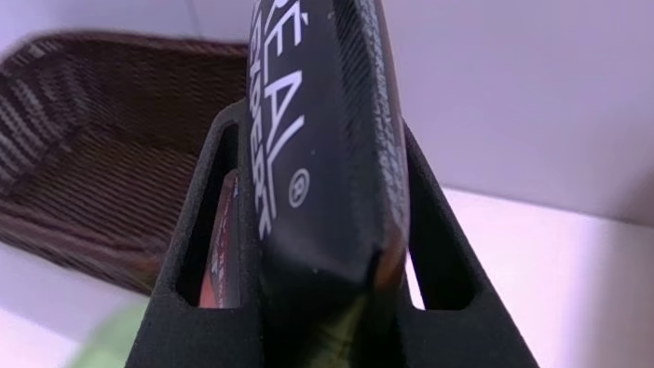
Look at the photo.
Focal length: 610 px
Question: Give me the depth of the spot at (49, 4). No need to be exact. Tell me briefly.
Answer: Measured from the camera, the spot at (49, 4) is 20 in away.

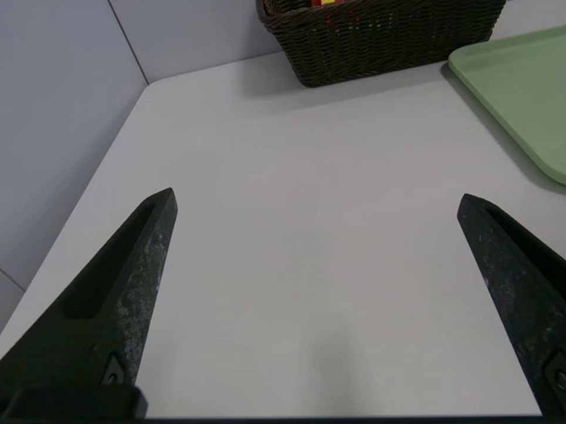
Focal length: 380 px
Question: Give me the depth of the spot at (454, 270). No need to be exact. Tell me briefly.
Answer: Measured from the camera, the spot at (454, 270) is 9 in away.

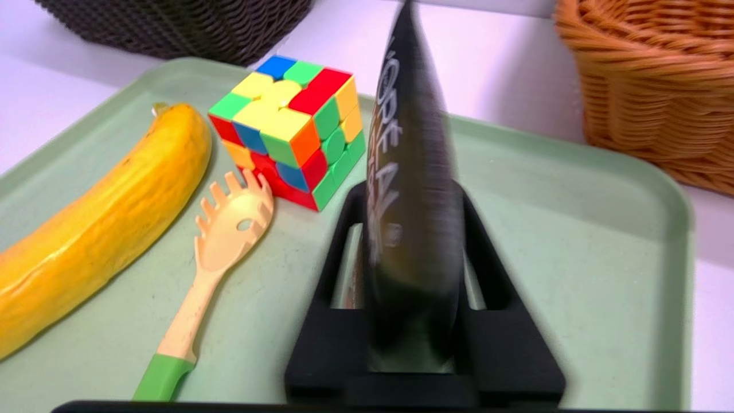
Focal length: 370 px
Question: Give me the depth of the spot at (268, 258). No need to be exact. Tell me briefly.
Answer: Measured from the camera, the spot at (268, 258) is 8 in away.

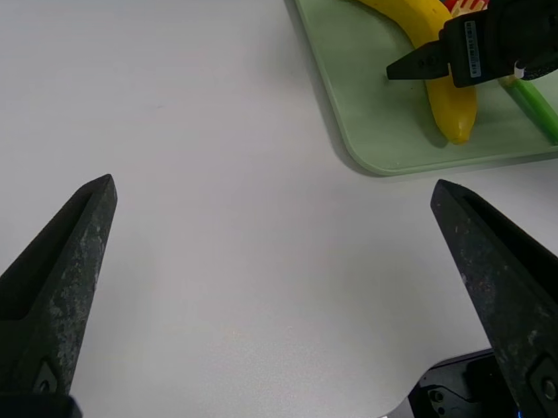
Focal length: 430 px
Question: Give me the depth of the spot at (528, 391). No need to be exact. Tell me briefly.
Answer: Measured from the camera, the spot at (528, 391) is 4 in away.

